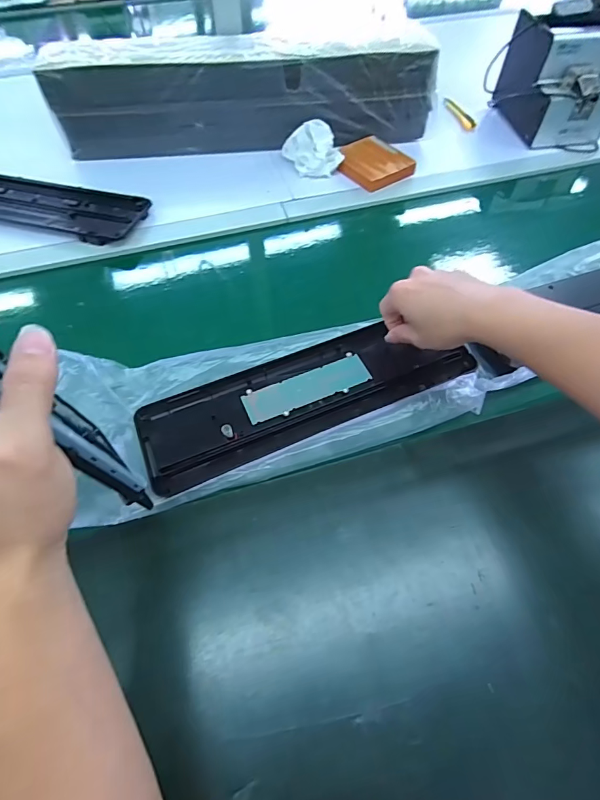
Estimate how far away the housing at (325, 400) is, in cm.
46.0
